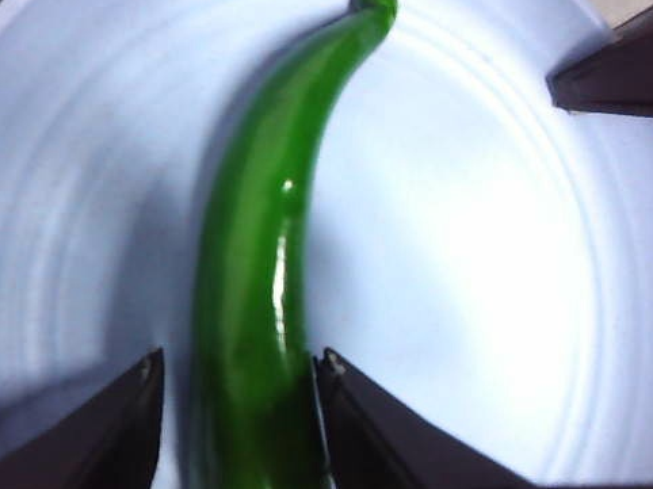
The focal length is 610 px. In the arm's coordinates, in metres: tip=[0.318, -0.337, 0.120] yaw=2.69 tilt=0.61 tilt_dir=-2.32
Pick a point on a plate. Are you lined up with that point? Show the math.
Plate: pixel (487, 272)
Spot straight below the gripper: (242, 370)
Error right in the picture ≈ 0.080 m
Error up in the picture ≈ 0.029 m
Picture right, in the arm's axes = (cos(yaw), sin(yaw)) = (cos(2.69), sin(2.69)) = (-0.900, 0.436)
Picture up, in the arm's axes = (-sin(yaw), cos(yaw)) = (-0.436, -0.900)
Move = error right × picture right + error up × picture up = 0.080 × (-0.900, 0.436) + 0.029 × (-0.436, -0.900) = (-0.085, 0.009) m
Goal = tip + move = (0.318, -0.337) + (-0.085, 0.009) = (0.233, -0.328) m
Distance to move = √((-0.085)² + 0.009²) = 0.085 m
Lined up (within 0.02 m)? 0.085 ≥ 0.02, so no
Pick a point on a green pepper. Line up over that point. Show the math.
Green pepper: pixel (262, 488)
Spot straight below the gripper: (242, 370)
Error right in the picture ≈ 0.002 m
Error up in the picture ≈ -0.022 m
Picture right, in the arm's axes = (cos(yaw), sin(yaw)) = (cos(2.69), sin(2.69)) = (-0.900, 0.436)
Picture up, in the arm's axes = (-sin(yaw), cos(yaw)) = (-0.436, -0.900)
Move = error right × picture right + error up × picture up = 0.002 × (-0.900, 0.436) + (-0.022) × (-0.436, -0.900) = (0.008, 0.021) m
Goal = tip + move = (0.318, -0.337) + (0.008, 0.021) = (0.326, -0.316) m
Distance to move = √(0.008² + 0.021²) = 0.022 m
Lined up before moving (within 0.02 m)? 0.022 ≥ 0.02, so no
